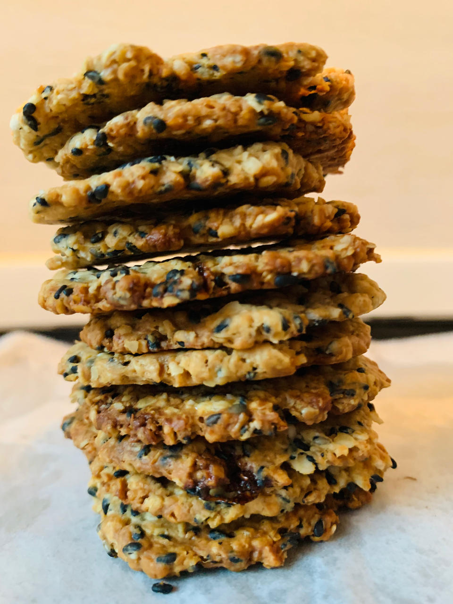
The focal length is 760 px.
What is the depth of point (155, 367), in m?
0.15
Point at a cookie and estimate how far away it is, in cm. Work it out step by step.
Pixel: (203, 275)
Endpoints: (38, 299), (372, 250)
Size in the image = sqrt((372 - 38)^2 + (299 - 250)^2) = 338 px
Real size: about 6.5 cm
Depth = focal length * real size / size in the image = 760 * 6.5 / 338 = 14.6 cm
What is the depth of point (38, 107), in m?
0.15
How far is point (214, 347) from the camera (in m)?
0.15
